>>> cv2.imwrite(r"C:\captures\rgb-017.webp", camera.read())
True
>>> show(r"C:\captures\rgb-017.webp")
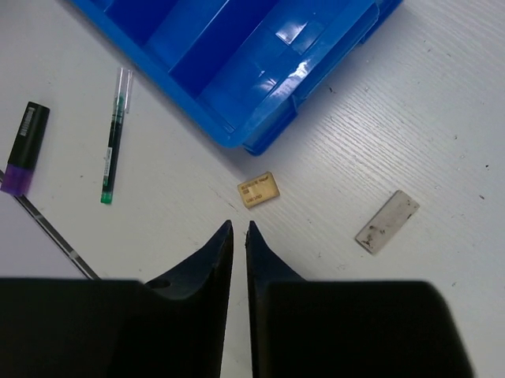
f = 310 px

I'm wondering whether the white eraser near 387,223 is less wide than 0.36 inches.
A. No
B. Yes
A
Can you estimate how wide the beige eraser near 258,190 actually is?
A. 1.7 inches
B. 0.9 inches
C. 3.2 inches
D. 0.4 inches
B
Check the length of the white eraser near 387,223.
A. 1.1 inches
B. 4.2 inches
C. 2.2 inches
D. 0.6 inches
C
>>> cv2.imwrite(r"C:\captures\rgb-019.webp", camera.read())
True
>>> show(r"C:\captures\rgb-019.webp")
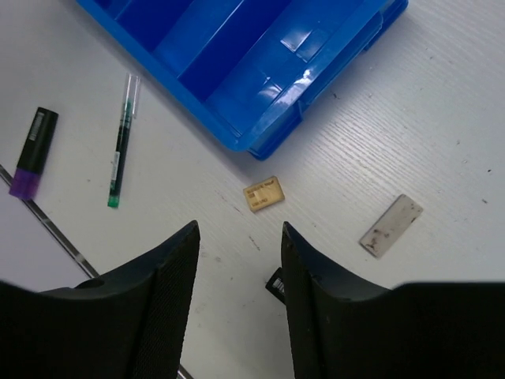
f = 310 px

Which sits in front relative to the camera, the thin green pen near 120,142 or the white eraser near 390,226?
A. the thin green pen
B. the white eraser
B
